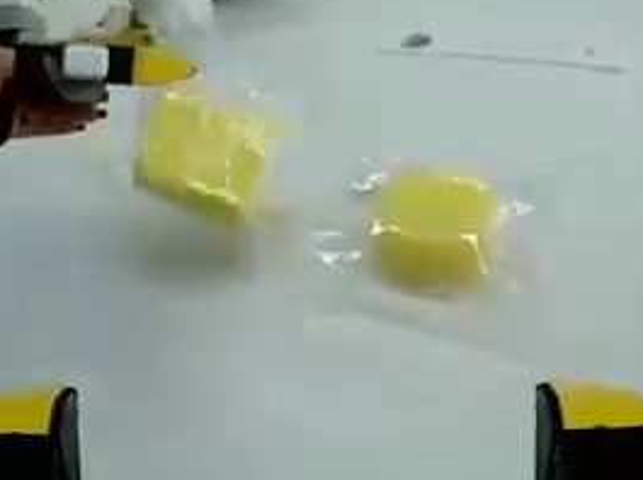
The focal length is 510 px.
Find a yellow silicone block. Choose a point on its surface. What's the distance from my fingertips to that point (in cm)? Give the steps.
Where the fingertips would meet: at (350, 377), depth ≈ 12.8 cm
Yellow silicone block: at (435, 219), depth ≈ 31.0 cm
Forward = object depth − fingertip depth = 31.0 − 12.8 = 18.2 cm
Right of the fingertips ≈ 6.8 cm
Down from the fingertips ≈ -2.4 cm
Total distance = √(forward² + right² + down²) = √(18.2² + 6.8² + (-2.4)²) = 19.6 cm
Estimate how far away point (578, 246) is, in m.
0.306
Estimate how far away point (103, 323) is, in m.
0.340
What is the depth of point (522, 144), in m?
0.405
